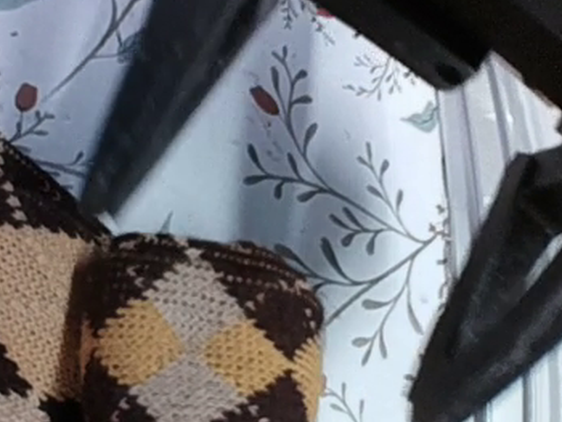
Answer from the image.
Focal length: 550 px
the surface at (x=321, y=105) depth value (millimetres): 175
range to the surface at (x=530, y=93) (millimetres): 278
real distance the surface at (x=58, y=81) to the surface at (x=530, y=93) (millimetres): 247
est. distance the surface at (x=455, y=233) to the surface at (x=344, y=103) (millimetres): 60
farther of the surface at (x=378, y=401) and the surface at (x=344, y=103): surface at (x=344, y=103)
